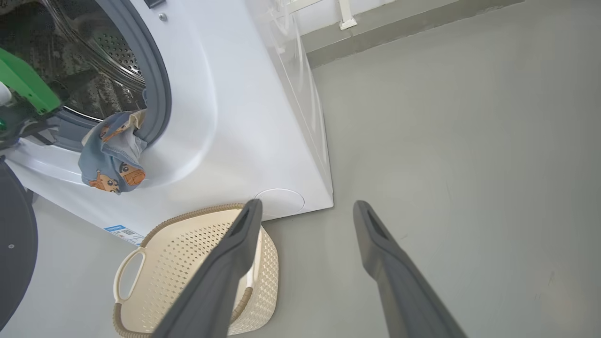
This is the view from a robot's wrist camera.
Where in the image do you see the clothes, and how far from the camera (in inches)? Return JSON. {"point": [113, 150], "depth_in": 13.9}
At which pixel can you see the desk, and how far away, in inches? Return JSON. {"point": null, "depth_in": null}
